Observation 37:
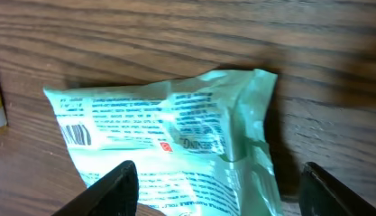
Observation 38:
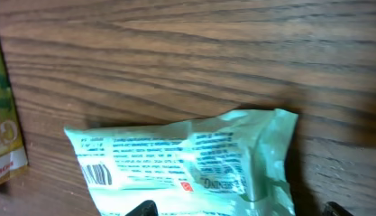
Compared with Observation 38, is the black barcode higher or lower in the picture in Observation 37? higher
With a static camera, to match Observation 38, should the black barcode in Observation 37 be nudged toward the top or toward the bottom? toward the bottom
